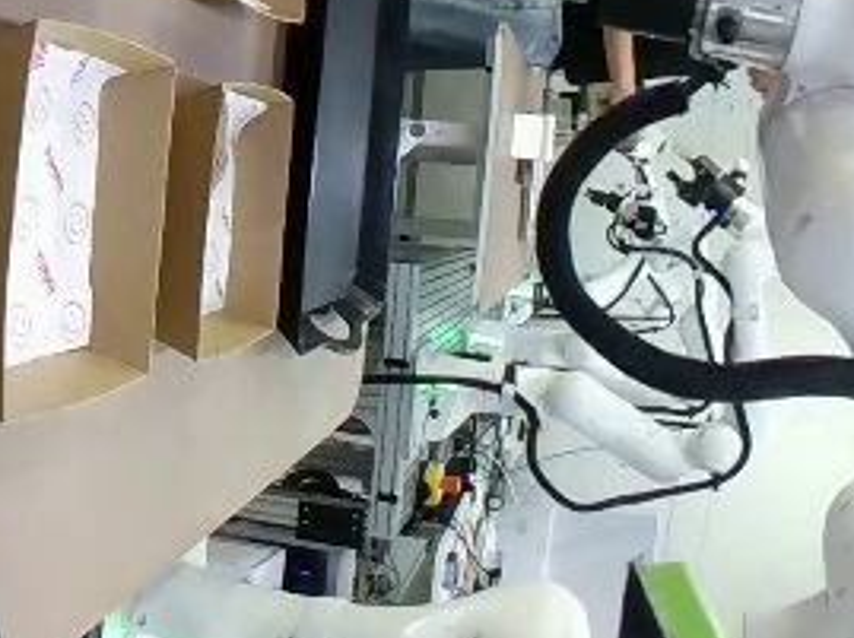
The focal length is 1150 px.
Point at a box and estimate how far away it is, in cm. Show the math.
Pixel: (138, 103)
Edges: (41, 411), (73, 28)
Size in the image = √((73 - 41)² + (411 - 28)²) = 384 px
True size ≈ 15.7 cm
Depth = focal length × true size / size in the image = 1150 × 15.7 / 384 = 47.0 cm
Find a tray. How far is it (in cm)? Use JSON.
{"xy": [347, 166], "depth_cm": 92.6}
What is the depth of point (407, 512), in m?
2.81
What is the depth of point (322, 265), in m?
0.86
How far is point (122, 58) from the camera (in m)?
0.50
